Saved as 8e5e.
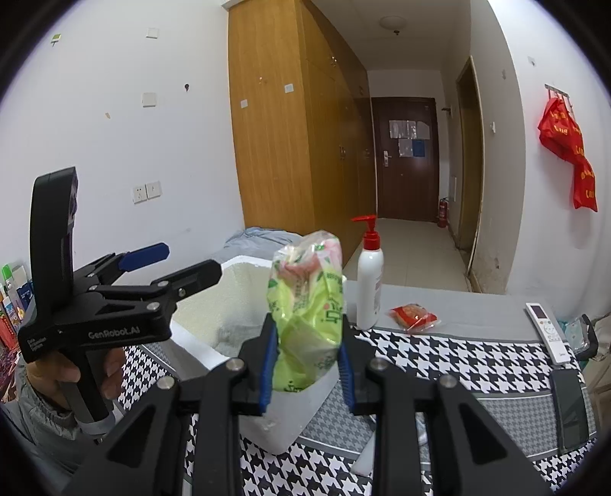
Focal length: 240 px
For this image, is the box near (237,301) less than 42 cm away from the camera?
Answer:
Yep.
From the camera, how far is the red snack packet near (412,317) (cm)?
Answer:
38
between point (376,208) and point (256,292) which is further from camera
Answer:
point (376,208)
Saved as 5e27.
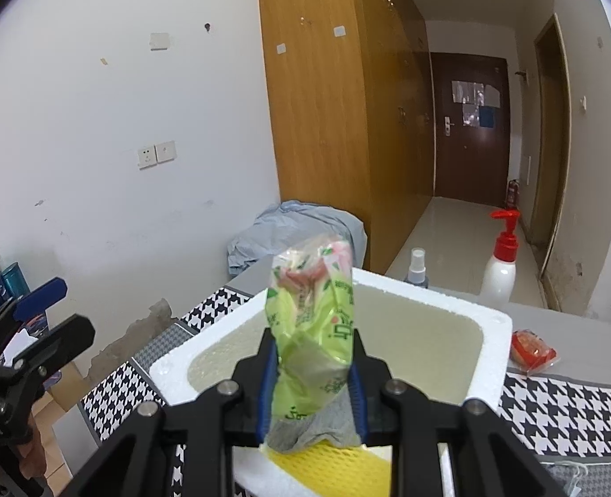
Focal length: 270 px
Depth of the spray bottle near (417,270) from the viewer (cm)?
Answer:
32
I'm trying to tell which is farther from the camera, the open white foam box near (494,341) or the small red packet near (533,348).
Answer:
small red packet
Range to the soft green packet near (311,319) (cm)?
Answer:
11
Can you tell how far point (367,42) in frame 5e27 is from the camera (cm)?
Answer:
108
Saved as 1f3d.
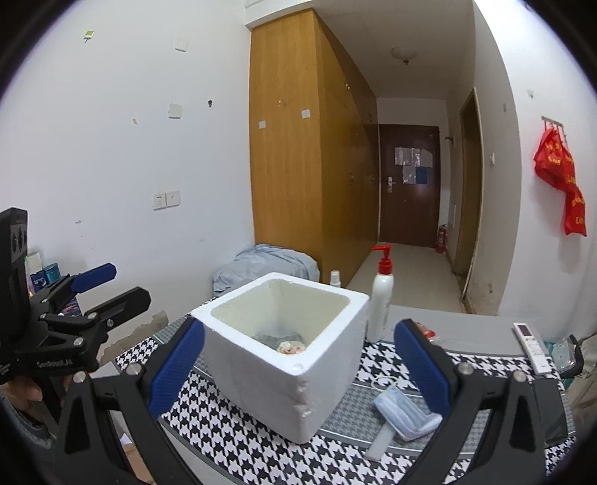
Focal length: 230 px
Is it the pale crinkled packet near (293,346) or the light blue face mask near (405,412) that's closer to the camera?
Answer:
light blue face mask
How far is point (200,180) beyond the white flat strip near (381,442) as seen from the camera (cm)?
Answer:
107
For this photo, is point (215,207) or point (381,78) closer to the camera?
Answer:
point (215,207)
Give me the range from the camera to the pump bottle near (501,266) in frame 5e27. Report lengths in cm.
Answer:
23
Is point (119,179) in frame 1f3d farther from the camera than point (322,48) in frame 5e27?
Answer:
Nope.
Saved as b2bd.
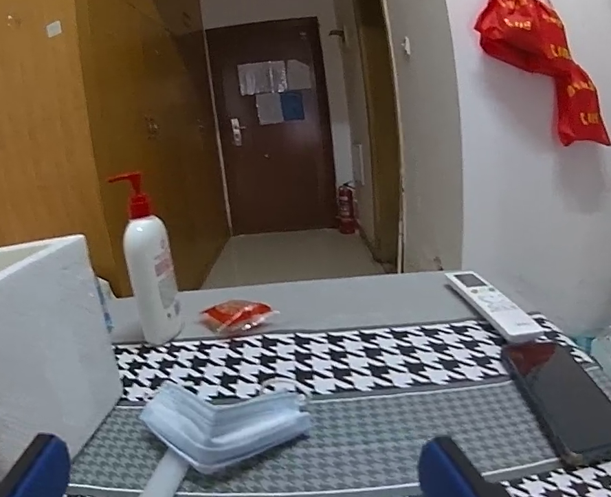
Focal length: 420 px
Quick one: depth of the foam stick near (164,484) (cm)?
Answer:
24
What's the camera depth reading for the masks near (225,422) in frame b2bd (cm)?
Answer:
25
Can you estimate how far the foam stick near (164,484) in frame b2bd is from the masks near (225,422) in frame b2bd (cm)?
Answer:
6
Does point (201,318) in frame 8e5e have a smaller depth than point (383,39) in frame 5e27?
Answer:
Yep.
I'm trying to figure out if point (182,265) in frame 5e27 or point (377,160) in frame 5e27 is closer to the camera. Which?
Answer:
point (182,265) in frame 5e27
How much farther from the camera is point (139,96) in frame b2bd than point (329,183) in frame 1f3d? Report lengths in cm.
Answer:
32
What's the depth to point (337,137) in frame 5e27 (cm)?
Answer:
132
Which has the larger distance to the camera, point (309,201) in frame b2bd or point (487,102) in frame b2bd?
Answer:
point (309,201) in frame b2bd
